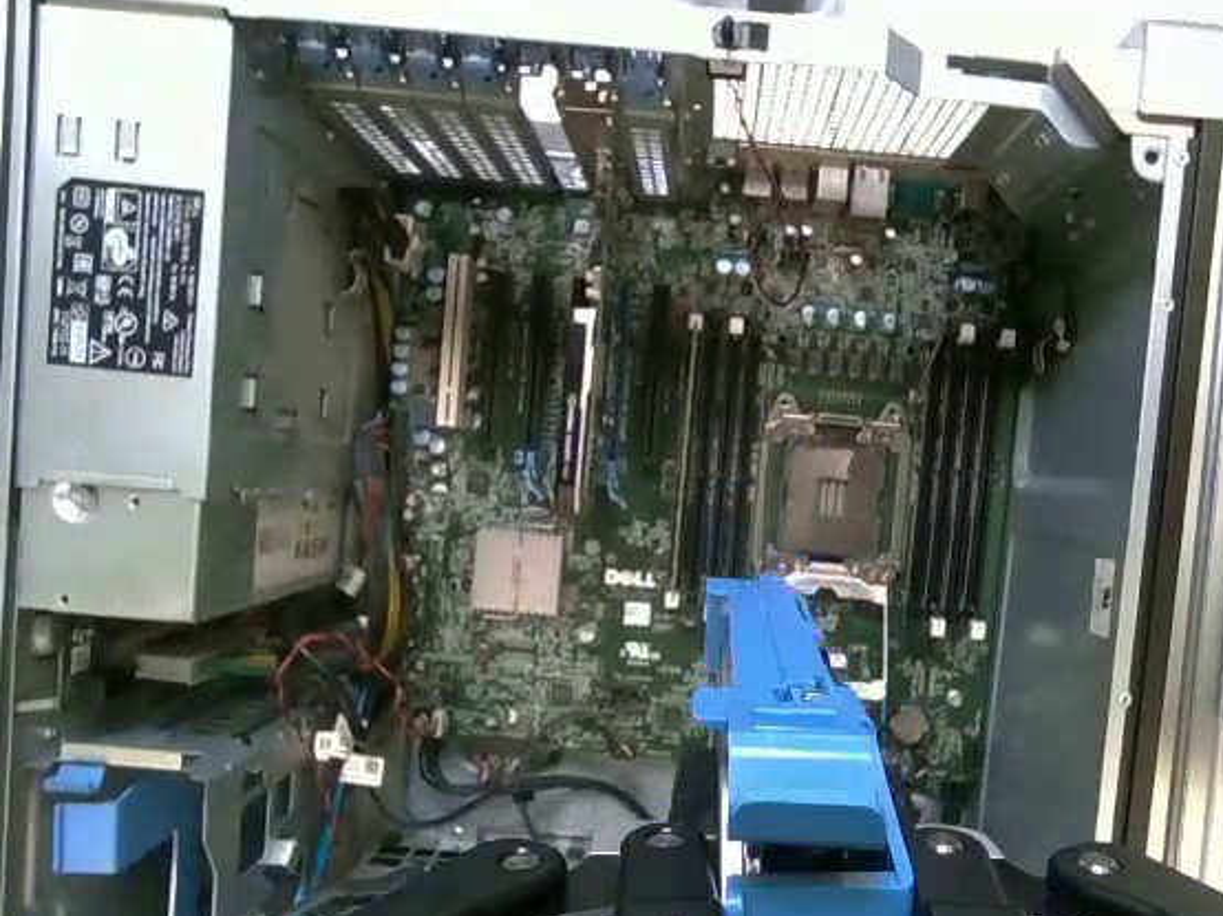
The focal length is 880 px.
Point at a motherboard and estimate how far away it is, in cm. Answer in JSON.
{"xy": [555, 574], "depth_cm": 44.9}
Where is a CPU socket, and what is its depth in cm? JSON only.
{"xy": [839, 495], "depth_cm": 45.3}
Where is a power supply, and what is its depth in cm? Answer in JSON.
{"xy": [133, 307], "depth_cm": 30.2}
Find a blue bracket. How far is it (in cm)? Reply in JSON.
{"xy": [100, 824], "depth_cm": 31.8}
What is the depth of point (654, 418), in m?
0.450
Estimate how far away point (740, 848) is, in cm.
11.1
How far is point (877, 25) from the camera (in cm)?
29.8
